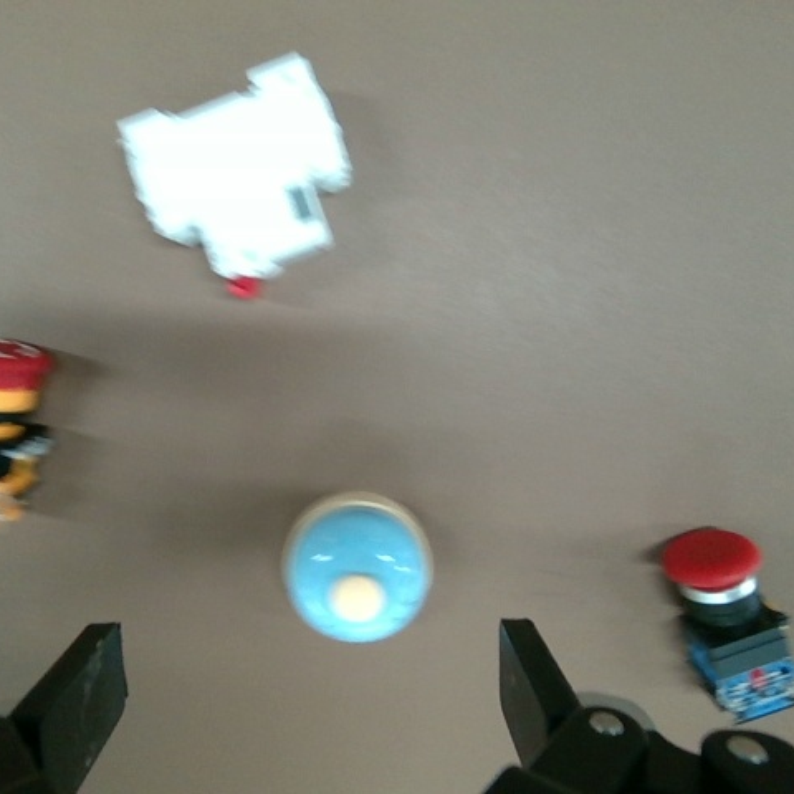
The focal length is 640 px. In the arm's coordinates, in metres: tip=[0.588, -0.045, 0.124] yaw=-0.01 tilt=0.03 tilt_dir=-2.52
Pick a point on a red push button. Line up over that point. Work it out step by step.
Red push button: at (725, 622)
Going straight down, the gripper lands at: (332, 492)
Error right in the picture ≈ 0.170 m
Error up in the picture ≈ -0.053 m
Picture right, in the arm's axes = (cos(yaw), sin(yaw)) = (cos(-0.01), sin(-0.01)) = (1.000, -0.010)
Picture up, in the arm's axes = (-sin(yaw), cos(yaw)) = (0.010, 1.000)
Move = error right · picture right + error up · picture up = 0.170 · (1.000, -0.010) + (-0.053) · (0.010, 1.000) = (0.169, -0.055) m
New position = tip + move = (0.588, -0.045) + (0.169, -0.055) = (0.757, -0.100) m
Length of the move = √(0.169² + (-0.055)²) = 0.178 m
Lined up before moving (within 0.02 m)? 0.178 ≥ 0.02, so no
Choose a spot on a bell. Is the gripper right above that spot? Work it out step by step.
Bell: at (356, 564)
Going straight down, the gripper lands at: (332, 492)
Error right in the picture ≈ 0.010 m
Error up in the picture ≈ -0.023 m
Picture right, in the arm's axes = (cos(yaw), sin(yaw)) = (cos(-0.01), sin(-0.01)) = (1.000, -0.010)
Picture up, in the arm's axes = (-sin(yaw), cos(yaw)) = (0.010, 1.000)
Move = error right · picture right + error up · picture up = 0.010 · (1.000, -0.010) + (-0.023) · (0.010, 1.000) = (0.010, -0.023) m
New position = tip + move = (0.588, -0.045) + (0.010, -0.023) = (0.598, -0.068) m
Length of the move = √(0.010² + (-0.023)²) = 0.025 m
Lined up (within 0.02 m)? 0.025 ≥ 0.02, so no
